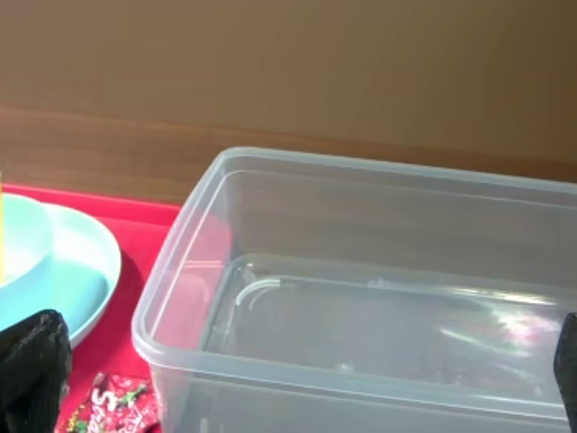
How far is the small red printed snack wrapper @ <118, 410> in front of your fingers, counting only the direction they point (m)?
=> around 0.109m
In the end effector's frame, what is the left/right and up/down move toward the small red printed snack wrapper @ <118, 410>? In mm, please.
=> left: 102mm; down: 161mm
